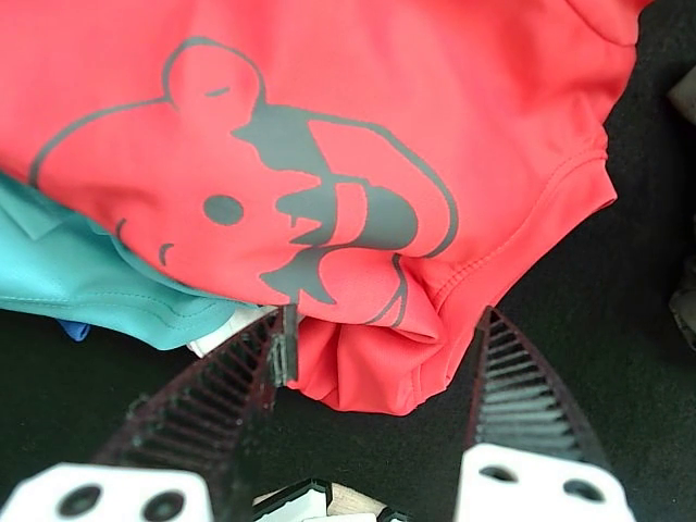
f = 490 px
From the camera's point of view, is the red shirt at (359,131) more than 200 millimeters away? No
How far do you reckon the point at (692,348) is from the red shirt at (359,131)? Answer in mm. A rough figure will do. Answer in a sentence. From the point at (692,348) to the red shirt at (359,131) it is 259 millimeters.
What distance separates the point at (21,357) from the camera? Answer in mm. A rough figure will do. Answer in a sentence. The point at (21,357) lies at roughly 258 millimeters from the camera.
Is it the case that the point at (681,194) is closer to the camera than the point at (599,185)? No
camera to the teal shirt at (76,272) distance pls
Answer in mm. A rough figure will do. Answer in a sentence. Relative to the camera, the teal shirt at (76,272) sits at a depth of 199 millimeters.
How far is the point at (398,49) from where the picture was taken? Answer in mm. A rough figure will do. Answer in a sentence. The image puts the point at (398,49) at a depth of 161 millimeters.
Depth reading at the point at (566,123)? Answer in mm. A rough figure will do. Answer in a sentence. In this image, the depth of the point at (566,123) is roughly 213 millimeters.
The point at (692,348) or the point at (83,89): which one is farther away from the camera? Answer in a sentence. Checking the point at (692,348) against the point at (83,89), the farther from the camera turns out to be the point at (692,348).
